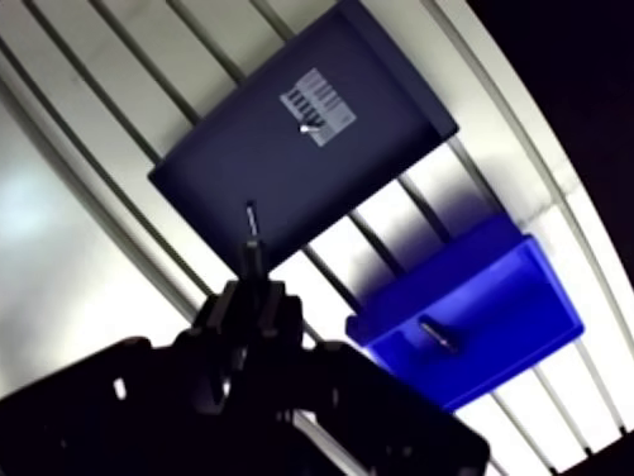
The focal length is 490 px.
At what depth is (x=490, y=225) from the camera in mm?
369

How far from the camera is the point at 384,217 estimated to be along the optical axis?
0.394 metres

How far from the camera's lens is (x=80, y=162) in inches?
15.72

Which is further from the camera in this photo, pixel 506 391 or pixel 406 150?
pixel 506 391

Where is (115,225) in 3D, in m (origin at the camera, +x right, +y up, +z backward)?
(-0.184, 0.012, -0.418)

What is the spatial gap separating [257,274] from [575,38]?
1249 mm

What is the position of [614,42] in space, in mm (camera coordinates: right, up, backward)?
(791, 536, -1049)

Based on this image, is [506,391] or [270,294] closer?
[270,294]

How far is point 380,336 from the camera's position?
0.351 meters

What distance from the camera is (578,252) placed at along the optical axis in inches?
15.18

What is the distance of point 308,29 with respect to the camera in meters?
0.316

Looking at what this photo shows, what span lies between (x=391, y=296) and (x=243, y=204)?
142mm

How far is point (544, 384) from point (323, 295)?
254 millimetres

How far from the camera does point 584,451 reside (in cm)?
47.9

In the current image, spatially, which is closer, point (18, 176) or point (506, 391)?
point (18, 176)

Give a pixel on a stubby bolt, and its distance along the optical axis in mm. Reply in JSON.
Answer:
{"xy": [435, 337], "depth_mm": 418}

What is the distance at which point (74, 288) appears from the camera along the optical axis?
1.435 feet

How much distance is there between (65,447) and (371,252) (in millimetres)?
326
